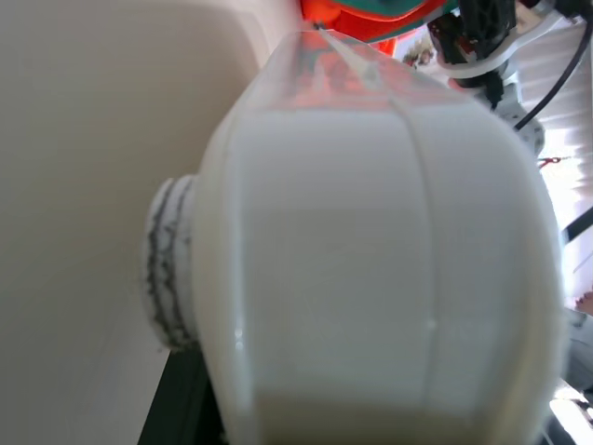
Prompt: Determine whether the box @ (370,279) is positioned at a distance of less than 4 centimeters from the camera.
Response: nope

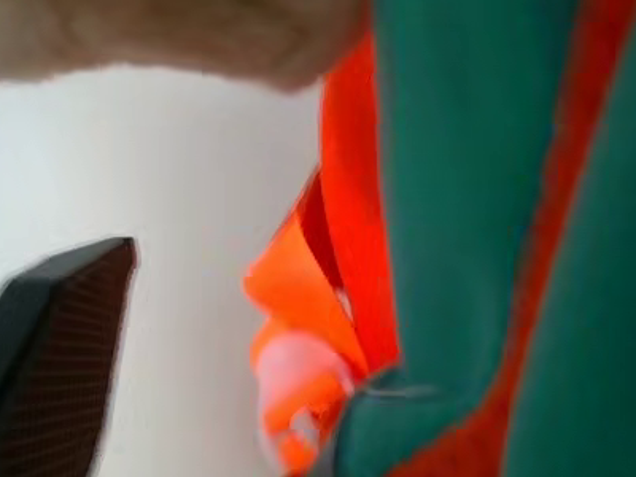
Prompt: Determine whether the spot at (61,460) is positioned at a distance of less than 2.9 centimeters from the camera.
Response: nope

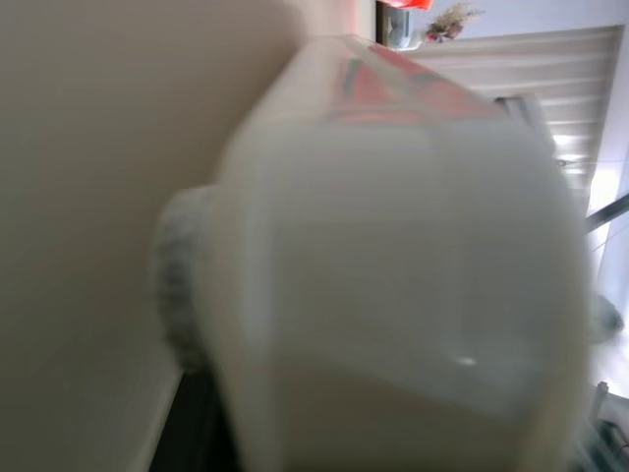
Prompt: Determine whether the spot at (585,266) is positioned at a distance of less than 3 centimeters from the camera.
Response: nope

